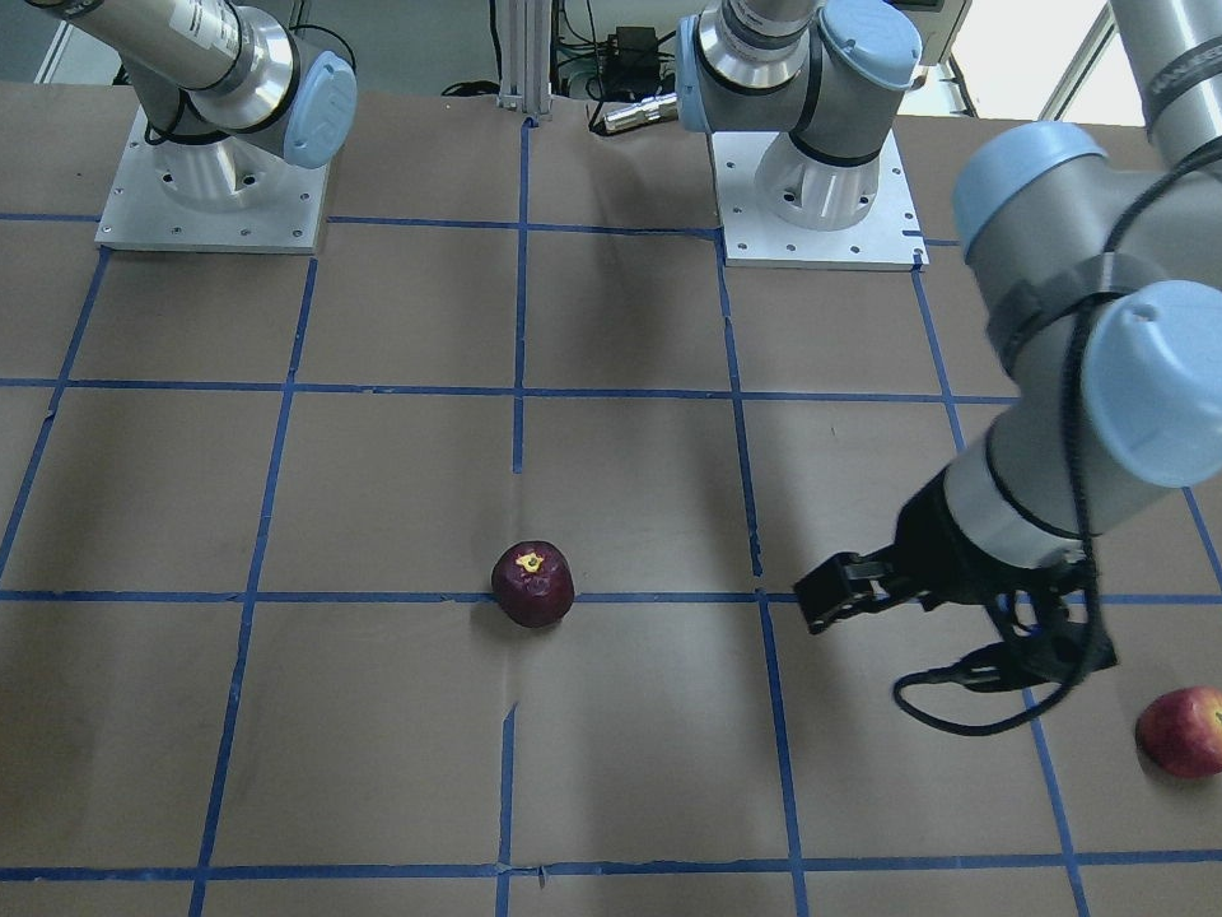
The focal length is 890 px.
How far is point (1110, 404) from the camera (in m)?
0.368
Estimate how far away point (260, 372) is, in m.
0.967
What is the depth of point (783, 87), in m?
0.923
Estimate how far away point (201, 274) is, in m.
1.035
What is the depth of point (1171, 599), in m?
0.884
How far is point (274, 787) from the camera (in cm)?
75.7
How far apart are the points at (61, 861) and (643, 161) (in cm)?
97.2
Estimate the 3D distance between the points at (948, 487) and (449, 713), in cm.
49.9
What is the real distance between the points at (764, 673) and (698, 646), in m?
0.066
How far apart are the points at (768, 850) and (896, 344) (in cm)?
58.4
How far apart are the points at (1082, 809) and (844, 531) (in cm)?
31.7
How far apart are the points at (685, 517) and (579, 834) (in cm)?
32.0
